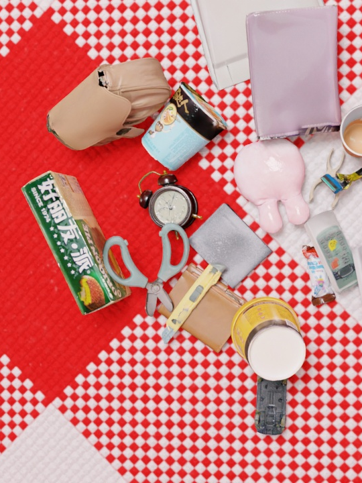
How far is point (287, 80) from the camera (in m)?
0.942
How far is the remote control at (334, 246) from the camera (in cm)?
103.2
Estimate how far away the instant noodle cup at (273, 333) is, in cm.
100.5
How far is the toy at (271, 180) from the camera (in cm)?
103.6
